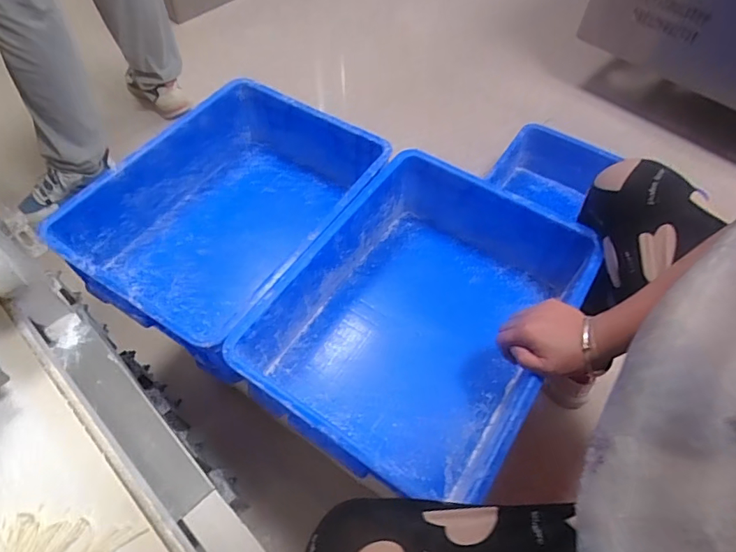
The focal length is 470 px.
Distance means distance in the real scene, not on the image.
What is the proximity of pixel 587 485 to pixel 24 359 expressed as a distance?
0.542 meters

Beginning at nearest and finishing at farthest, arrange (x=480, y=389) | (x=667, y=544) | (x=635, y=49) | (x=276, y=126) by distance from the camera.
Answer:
1. (x=667, y=544)
2. (x=480, y=389)
3. (x=276, y=126)
4. (x=635, y=49)

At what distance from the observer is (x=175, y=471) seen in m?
0.505

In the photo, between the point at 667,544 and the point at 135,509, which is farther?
the point at 135,509

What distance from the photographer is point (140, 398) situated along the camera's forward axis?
55.1 cm

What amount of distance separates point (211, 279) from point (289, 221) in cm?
16.8

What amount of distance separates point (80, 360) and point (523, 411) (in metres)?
0.526

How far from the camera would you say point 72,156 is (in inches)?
42.40

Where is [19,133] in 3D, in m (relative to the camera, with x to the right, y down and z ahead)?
(-1.182, -0.484, 1.608)

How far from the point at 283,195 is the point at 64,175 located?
60.5 centimetres

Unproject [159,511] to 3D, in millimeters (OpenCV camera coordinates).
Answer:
(-186, 211, 424)

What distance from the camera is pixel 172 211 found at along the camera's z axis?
0.821 metres

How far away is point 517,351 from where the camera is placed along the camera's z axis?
55.1 centimetres

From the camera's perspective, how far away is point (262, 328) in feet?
1.956

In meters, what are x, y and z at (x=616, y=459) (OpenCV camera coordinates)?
(0.113, 0.083, 0.215)

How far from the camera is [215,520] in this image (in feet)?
1.574

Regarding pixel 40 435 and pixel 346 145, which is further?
pixel 346 145

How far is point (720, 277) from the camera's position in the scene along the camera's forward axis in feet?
0.806

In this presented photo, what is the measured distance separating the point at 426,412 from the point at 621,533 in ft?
1.502

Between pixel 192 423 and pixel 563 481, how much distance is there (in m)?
0.670

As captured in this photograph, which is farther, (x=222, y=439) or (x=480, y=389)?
(x=222, y=439)

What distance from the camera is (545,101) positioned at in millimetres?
1416

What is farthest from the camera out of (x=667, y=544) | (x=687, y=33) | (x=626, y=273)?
(x=687, y=33)
